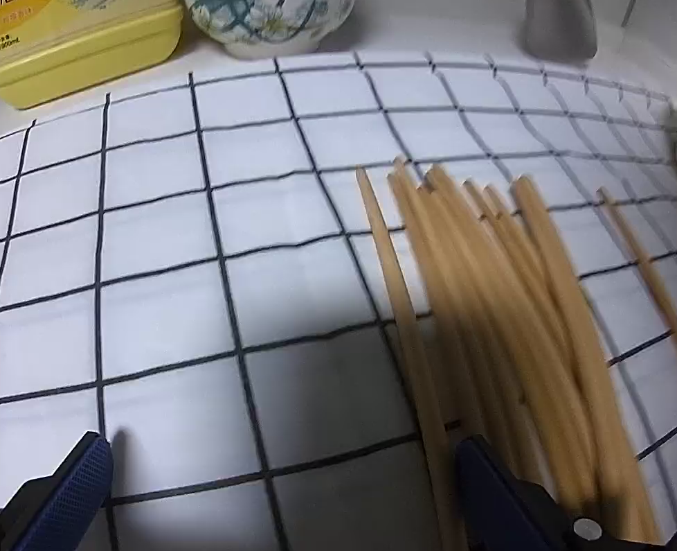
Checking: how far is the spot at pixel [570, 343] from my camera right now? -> 140 millimetres
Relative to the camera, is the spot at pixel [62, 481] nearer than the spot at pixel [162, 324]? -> yep
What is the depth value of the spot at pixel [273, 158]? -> 183 millimetres
